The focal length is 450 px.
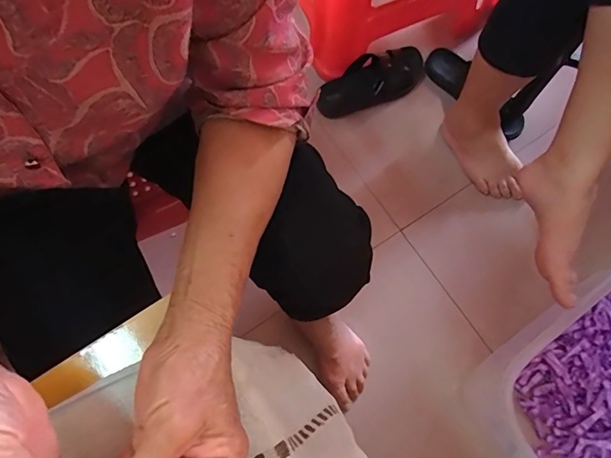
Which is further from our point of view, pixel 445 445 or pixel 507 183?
pixel 507 183

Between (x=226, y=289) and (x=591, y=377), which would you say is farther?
(x=591, y=377)

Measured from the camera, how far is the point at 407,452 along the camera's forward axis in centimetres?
77.6

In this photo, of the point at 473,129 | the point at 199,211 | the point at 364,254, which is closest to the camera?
the point at 199,211

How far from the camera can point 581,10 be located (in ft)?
1.739

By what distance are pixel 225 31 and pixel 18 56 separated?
0.119 metres

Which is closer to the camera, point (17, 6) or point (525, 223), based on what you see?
point (17, 6)

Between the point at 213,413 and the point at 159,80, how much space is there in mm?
211

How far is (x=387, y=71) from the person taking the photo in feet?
3.031

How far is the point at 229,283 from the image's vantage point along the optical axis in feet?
1.028

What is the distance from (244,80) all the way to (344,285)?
8.43 inches

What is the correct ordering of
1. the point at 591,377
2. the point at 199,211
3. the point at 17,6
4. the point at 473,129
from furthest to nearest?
the point at 473,129, the point at 591,377, the point at 199,211, the point at 17,6

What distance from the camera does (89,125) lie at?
1.080 ft

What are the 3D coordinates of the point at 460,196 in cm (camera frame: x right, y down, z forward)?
(30.9, -6.5, 87.3)

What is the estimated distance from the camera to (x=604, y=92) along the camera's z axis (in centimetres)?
50.6

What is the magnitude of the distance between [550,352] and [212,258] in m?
0.708

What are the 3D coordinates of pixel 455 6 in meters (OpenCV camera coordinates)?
(0.307, -0.457, 0.896)

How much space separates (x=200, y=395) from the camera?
26.2cm

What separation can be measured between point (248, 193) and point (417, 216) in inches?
23.37

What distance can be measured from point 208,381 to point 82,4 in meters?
0.224

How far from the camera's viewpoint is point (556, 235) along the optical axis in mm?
584

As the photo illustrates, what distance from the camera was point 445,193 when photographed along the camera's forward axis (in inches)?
34.88

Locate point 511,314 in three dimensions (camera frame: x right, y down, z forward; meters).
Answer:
(0.375, 0.155, 0.792)
